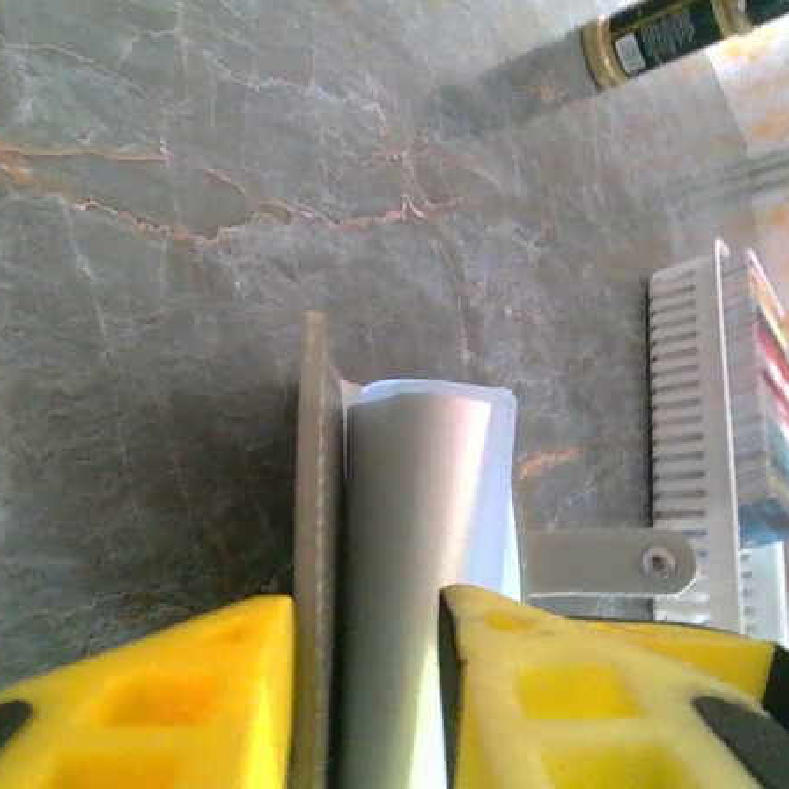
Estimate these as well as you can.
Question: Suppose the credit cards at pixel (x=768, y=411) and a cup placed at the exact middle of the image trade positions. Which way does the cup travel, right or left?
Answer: right

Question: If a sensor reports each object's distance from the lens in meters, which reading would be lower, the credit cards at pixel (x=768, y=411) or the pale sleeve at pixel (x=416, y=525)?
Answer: the pale sleeve

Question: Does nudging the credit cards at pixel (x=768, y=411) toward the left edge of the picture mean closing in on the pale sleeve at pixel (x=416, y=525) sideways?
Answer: yes

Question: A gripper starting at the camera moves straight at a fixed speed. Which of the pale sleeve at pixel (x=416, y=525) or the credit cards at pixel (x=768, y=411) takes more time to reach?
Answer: the credit cards

